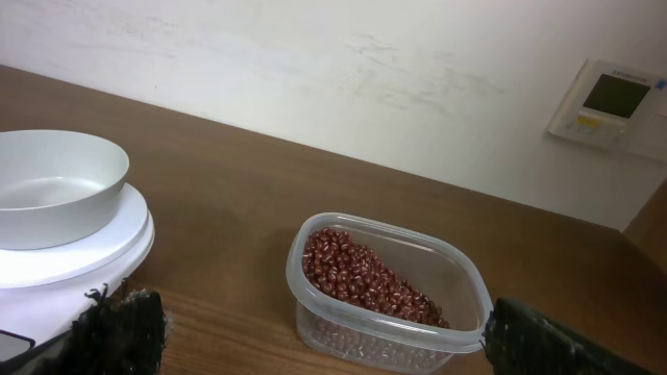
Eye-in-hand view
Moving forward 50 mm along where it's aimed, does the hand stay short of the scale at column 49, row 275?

yes

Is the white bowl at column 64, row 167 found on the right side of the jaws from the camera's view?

no

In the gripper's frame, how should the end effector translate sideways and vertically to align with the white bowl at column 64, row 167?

246 mm to the left, then 40 mm down

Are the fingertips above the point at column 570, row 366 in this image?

yes

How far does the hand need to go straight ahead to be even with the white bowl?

around 213 mm

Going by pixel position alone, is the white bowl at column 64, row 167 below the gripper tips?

no

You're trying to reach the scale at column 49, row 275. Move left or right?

left

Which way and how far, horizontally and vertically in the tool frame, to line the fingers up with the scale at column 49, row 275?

198 mm to the left, then 83 mm down

